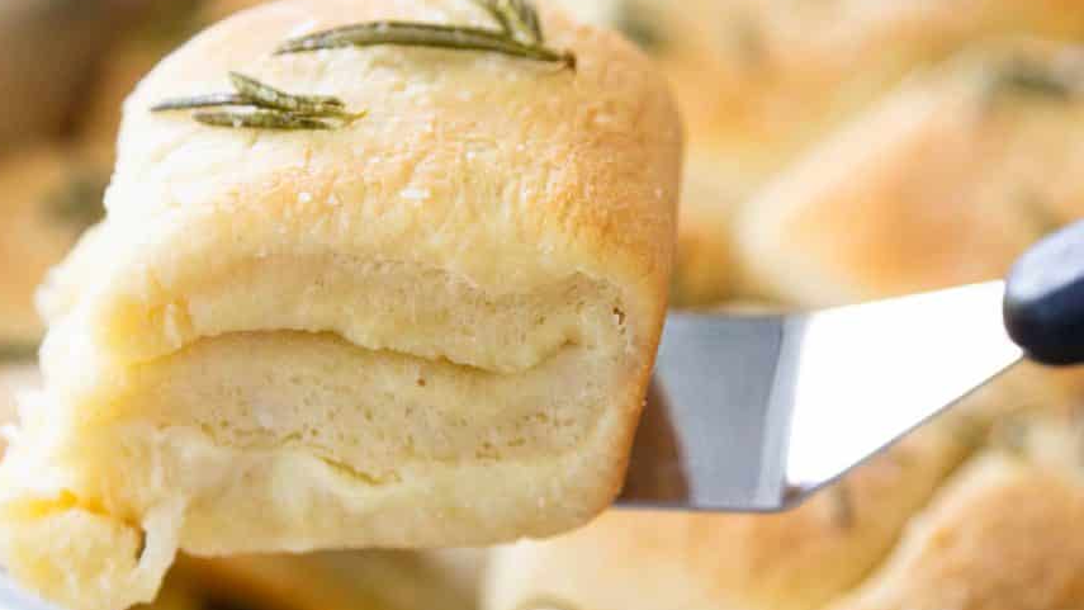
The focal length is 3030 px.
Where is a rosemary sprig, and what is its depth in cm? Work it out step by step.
Location: (453, 36)
Edges: (277, 50), (536, 20)
Apparent span = √((536 − 277)² + (50 − 20)²) = 261 px
Actual span ≈ 2.5 cm
Distance = focal length × actual span / apparent span = 3030 × 2.5 / 261 = 29.0 cm
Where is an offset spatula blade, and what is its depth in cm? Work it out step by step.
Location: (801, 395)
Edges: (630, 460), (999, 325)
Apparent span = √((999 − 630)² + (460 − 325)²) = 393 px
Actual span ≈ 3.9 cm
Distance = focal length × actual span / apparent span = 3030 × 3.9 / 393 = 30.1 cm
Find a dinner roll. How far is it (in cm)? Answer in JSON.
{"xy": [350, 305], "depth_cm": 27.8}
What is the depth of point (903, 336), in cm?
29.6
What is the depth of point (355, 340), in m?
0.279
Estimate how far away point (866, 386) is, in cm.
29.7
